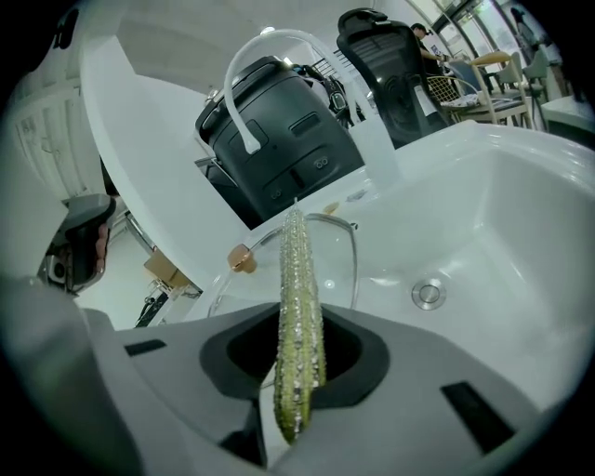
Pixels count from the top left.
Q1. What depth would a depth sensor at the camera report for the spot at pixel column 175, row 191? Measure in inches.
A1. 13.7 in.

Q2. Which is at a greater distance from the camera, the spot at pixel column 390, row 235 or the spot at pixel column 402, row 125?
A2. The spot at pixel column 402, row 125.

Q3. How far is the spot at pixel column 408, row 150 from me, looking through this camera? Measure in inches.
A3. 8.4 in.

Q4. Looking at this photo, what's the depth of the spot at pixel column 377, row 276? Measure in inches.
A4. 10.1 in.

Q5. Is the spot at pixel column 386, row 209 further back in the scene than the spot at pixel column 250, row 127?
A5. Nope.

